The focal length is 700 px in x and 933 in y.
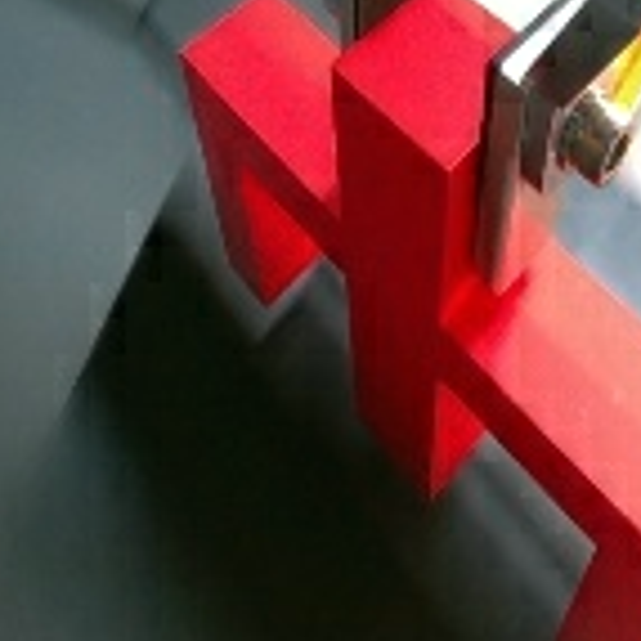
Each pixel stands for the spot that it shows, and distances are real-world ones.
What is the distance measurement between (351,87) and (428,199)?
0.069ft

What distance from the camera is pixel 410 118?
124mm

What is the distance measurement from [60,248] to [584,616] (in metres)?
0.172

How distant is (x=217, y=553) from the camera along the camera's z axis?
0.535ft

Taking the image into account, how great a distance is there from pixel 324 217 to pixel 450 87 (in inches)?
1.82

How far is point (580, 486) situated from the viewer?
0.129 m

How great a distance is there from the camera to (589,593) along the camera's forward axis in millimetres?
144

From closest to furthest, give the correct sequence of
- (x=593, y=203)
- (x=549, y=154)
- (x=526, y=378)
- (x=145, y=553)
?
(x=549, y=154) < (x=526, y=378) < (x=145, y=553) < (x=593, y=203)

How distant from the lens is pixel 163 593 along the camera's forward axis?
6.10 inches

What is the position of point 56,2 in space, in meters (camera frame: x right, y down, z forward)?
(-0.150, -0.136, 0.418)

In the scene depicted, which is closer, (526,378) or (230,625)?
(526,378)

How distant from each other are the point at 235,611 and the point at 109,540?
30 mm

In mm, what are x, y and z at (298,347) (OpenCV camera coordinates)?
(-5, 5, 183)

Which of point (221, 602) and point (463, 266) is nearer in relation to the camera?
point (463, 266)

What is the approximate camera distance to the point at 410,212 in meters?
0.132

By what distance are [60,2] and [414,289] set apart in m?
0.354

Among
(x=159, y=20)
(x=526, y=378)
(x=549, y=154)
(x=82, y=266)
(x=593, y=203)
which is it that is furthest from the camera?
(x=159, y=20)

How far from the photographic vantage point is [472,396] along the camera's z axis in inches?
5.67

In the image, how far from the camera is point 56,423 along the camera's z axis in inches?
6.72

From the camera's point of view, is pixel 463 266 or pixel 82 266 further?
pixel 82 266

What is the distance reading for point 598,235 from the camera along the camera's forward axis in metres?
0.427

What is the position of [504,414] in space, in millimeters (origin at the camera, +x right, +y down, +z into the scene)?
(37, 14, 138)

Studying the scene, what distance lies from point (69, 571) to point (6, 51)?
0.226 meters
